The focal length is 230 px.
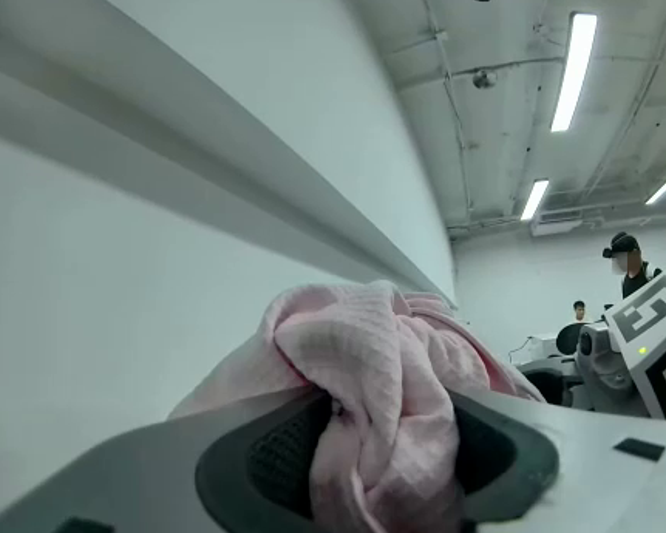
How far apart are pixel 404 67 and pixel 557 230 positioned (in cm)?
424.8

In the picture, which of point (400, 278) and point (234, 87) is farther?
point (400, 278)

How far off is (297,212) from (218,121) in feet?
1.136

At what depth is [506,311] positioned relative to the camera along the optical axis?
11.900 feet

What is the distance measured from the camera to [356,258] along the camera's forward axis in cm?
97.0

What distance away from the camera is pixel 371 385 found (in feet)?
0.280

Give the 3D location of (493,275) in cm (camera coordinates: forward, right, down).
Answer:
(391.3, 314.0, 17.0)

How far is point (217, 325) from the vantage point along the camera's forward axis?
428 mm

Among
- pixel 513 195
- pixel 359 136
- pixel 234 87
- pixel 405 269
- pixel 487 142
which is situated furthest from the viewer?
pixel 513 195

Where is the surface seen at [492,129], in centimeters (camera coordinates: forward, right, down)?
(207.9, 177.0, -162.3)

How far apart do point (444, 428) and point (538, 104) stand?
3156 mm

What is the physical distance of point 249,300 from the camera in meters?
0.503

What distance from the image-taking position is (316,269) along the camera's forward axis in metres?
0.728

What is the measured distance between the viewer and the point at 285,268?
615 mm

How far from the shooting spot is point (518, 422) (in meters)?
0.052

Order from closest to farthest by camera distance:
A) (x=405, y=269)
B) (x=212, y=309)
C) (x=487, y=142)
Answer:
(x=212, y=309) < (x=405, y=269) < (x=487, y=142)

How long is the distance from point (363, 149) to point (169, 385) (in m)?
0.850

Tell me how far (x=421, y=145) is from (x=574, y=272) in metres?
3.923

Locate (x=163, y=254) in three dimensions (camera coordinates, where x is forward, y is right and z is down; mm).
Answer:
(361, -289, -22)

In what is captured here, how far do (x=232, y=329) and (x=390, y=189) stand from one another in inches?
33.25

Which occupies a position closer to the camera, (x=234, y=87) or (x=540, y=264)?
(x=234, y=87)

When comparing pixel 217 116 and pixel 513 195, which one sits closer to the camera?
pixel 217 116

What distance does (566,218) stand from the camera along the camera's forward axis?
2.921m
